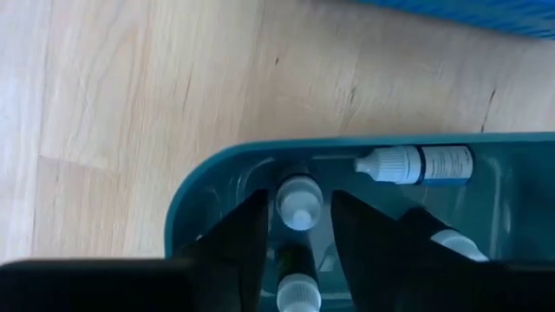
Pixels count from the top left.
sideways + vertical offset from gripper axis to the white cap at pixel (299,298)
In m, please.
Left 0.001m and down 0.033m
